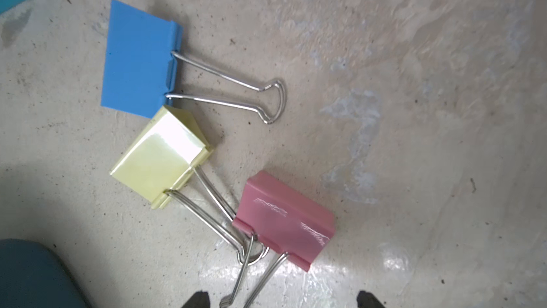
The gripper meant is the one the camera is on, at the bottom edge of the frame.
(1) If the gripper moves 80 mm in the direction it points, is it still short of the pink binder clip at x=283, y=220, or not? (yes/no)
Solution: No.
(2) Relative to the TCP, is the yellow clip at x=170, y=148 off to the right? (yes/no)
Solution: No.
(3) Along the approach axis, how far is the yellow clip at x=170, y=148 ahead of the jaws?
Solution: 55 mm.
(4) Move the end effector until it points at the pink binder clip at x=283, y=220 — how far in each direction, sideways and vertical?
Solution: 1 mm left, then 18 mm up.
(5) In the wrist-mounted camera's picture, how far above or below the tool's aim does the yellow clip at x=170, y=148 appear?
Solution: 49 mm up.
